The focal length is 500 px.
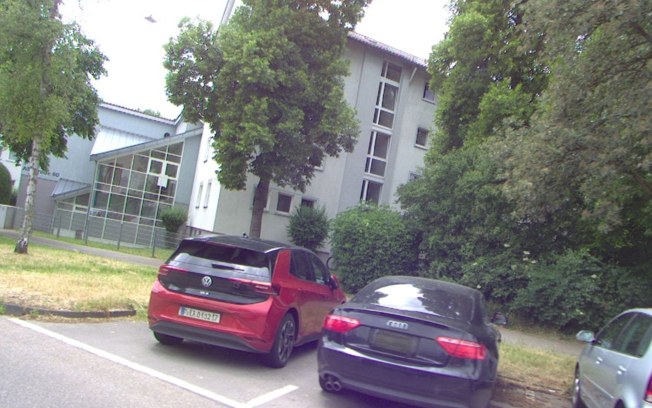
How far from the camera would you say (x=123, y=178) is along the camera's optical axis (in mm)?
31921

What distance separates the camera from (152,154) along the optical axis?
1417 inches

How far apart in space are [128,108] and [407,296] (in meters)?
36.8

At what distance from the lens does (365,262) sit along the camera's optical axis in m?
16.4

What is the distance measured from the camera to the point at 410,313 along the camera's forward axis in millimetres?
4709

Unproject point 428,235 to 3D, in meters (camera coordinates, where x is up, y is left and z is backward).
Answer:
(-0.97, -3.30, -15.88)

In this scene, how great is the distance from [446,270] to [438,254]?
0.76 metres

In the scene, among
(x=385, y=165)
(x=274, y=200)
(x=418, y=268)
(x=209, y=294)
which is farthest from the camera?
(x=385, y=165)

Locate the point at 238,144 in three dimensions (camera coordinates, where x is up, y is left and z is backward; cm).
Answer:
(195, 300, -1780)

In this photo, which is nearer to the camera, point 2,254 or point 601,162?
point 601,162

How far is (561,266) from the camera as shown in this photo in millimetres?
13177

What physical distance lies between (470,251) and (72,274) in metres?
10.5

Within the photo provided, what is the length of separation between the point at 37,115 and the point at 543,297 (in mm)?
13942

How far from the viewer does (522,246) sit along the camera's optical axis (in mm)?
14012

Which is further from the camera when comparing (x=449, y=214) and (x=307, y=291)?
(x=449, y=214)

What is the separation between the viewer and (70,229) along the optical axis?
112ft

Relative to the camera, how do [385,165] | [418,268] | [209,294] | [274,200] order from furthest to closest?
[385,165] > [274,200] > [418,268] > [209,294]

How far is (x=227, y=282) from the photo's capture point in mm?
5809

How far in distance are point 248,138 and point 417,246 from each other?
6.68 meters

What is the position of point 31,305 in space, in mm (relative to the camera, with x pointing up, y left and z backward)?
(-1356, 4046, -7036)

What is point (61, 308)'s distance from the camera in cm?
718

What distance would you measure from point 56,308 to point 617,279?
12852mm
